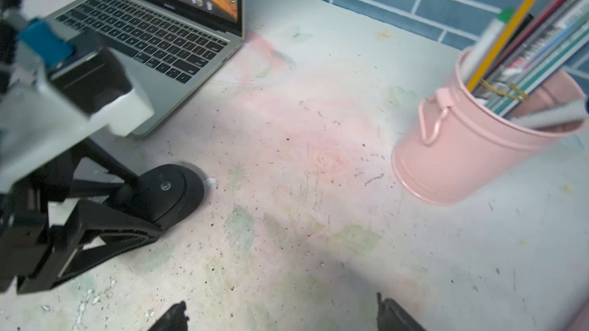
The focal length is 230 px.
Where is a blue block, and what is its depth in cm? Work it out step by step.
Pixel: (45, 44)
Edge pixels: (35, 52), (55, 33)
Size in the image = √((55 − 35)² + (52 − 33)²) = 28 px
True size ≈ 1.3 cm
Distance from the camera = focal length × true size ÷ size in the image = 230 × 1.3 ÷ 28 = 10.7 cm
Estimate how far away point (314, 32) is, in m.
0.40
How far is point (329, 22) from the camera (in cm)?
41.7
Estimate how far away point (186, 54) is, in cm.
35.0
